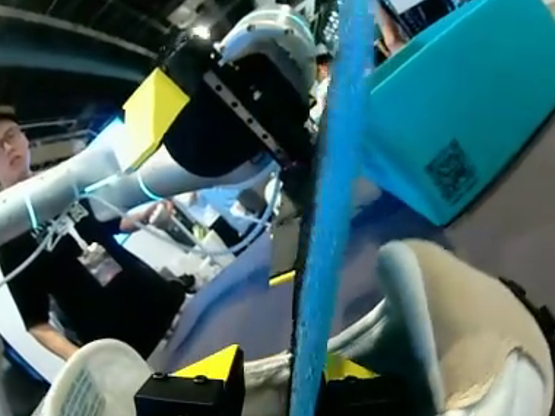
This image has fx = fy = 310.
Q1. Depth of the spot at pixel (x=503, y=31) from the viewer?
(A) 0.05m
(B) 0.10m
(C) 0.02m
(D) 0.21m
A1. D

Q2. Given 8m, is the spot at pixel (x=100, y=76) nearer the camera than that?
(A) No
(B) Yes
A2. B

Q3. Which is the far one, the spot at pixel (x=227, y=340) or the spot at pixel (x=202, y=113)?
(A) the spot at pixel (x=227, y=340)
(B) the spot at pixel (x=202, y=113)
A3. A

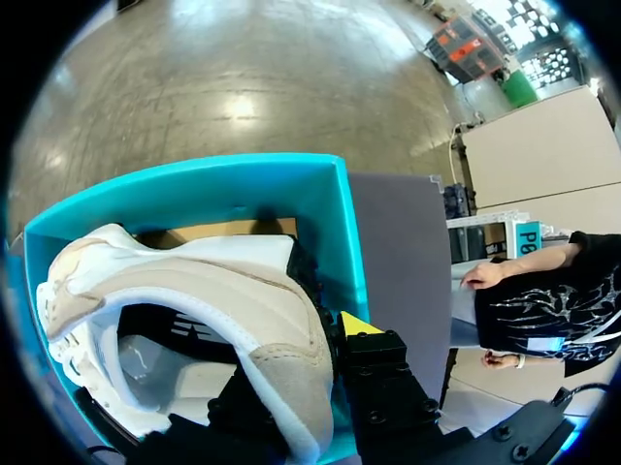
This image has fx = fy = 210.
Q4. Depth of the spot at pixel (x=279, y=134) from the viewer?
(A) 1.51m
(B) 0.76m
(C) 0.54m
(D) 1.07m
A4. D

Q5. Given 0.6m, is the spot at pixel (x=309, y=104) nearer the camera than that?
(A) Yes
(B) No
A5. B

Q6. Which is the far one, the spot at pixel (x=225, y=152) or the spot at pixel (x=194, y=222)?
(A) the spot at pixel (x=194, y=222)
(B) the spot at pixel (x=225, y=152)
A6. B

